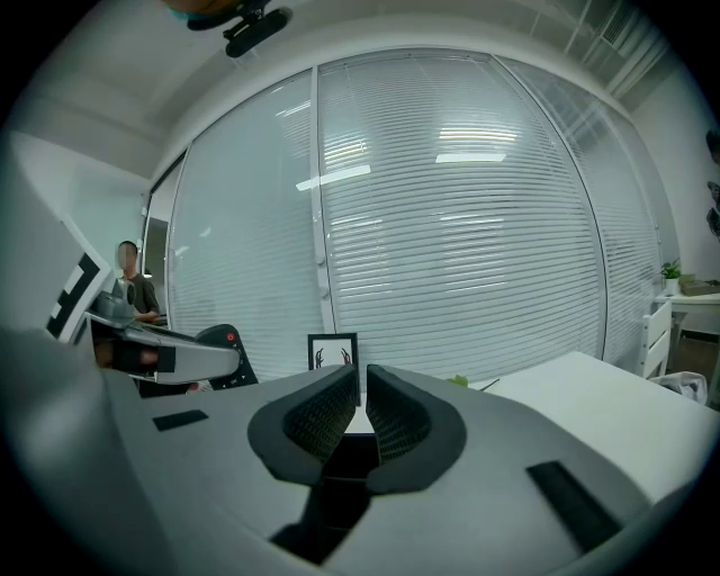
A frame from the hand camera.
**Question:** Compared with the spot at pixel (309, 144), is the remote control seen at (221, 342) closer to the camera? (Y/N)
**Answer:** Y.

**Question:** Compared with the spot at pixel (343, 259), is the spot at pixel (221, 160) closer to the camera? (Y/N)
**Answer:** N.

**Question:** Compared with the spot at pixel (219, 341), is the spot at pixel (461, 367) closer to the camera? (Y/N)
**Answer:** N.

